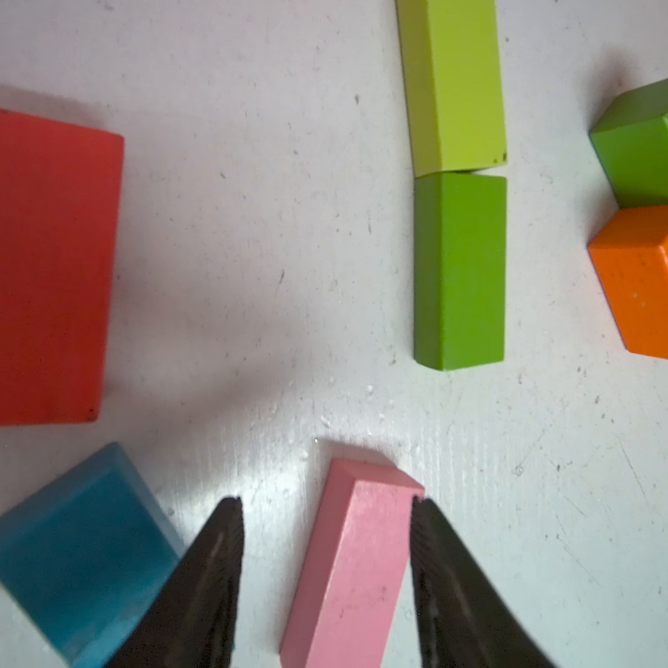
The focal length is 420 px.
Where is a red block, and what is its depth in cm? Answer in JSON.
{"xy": [34, 203], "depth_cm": 8.9}
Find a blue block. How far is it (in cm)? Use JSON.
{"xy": [84, 551], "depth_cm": 9.6}
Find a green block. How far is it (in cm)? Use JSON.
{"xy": [657, 143], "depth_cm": 16.6}
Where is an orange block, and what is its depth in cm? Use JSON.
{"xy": [649, 253], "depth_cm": 16.6}
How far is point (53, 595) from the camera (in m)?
0.09
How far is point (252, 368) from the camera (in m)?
0.12
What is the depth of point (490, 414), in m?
0.17
